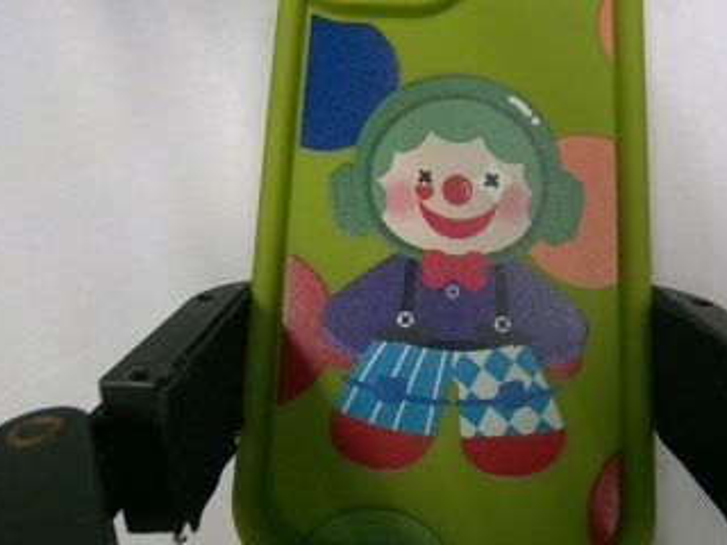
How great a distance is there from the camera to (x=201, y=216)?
0.372ft

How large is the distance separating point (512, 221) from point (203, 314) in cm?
5.2

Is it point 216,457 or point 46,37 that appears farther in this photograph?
point 46,37

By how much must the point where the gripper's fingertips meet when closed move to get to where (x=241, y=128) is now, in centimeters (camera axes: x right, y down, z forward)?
(-4.4, -4.0, 0.5)

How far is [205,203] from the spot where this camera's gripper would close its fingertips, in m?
0.056

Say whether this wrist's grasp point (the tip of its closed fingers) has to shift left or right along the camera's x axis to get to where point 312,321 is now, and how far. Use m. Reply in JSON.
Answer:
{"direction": "left", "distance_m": 0.025}

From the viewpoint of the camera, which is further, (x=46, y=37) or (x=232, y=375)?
(x=46, y=37)

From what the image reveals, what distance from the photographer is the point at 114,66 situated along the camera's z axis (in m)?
0.122

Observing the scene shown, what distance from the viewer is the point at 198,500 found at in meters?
0.068

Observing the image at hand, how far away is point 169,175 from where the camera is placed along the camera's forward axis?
0.380ft

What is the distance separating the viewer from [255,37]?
12.0 cm

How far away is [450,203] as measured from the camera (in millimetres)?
83

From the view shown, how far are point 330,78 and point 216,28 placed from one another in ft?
0.162

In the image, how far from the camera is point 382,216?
84 mm

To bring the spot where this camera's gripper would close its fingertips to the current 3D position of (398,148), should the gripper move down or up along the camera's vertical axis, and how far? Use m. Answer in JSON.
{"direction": "up", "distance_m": 0.028}

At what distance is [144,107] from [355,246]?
70 mm

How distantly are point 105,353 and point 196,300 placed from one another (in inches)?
1.65

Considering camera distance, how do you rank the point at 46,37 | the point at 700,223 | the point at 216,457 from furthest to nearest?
the point at 46,37 > the point at 700,223 > the point at 216,457

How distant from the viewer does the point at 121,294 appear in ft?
0.368

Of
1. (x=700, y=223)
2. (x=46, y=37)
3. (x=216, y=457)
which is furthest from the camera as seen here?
(x=46, y=37)

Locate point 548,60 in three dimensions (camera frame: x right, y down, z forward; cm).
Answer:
(3.3, -3.8, 8.6)

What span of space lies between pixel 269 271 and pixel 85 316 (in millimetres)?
54

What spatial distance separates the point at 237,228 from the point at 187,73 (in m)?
0.041

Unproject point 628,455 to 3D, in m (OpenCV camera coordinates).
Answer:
(0.042, 0.029, 0.075)

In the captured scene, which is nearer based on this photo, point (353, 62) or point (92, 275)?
point (353, 62)

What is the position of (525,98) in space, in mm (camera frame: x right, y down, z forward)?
(29, -31, 85)

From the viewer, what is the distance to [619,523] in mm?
74
